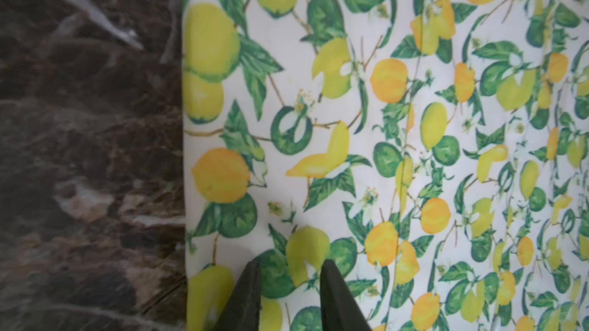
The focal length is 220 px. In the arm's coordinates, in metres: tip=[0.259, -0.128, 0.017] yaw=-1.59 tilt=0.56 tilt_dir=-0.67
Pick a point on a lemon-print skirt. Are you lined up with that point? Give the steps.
Lemon-print skirt: at (392, 88)
Going straight down, the gripper lands at: (286, 267)
Gap right in the image ≈ 0.057 m
Gap up in the image ≈ 0.078 m
Image right, in the arm's axes = (cos(yaw), sin(yaw)) = (cos(-1.59), sin(-1.59)) = (-0.019, -1.000)
Image up, in the arm's axes = (-sin(yaw), cos(yaw)) = (1.000, -0.019)
Move = gap right × image right + gap up × image up = 0.057 × (-0.019, -1.000) + 0.078 × (1.000, -0.019) = (0.077, -0.058) m
New position = tip + move = (0.259, -0.128) + (0.077, -0.058) = (0.336, -0.186) m
Length of the move = √(0.077² + (-0.058)²) = 0.096 m
Lined up (within 0.02 m)? 0.096 ≥ 0.02, so no
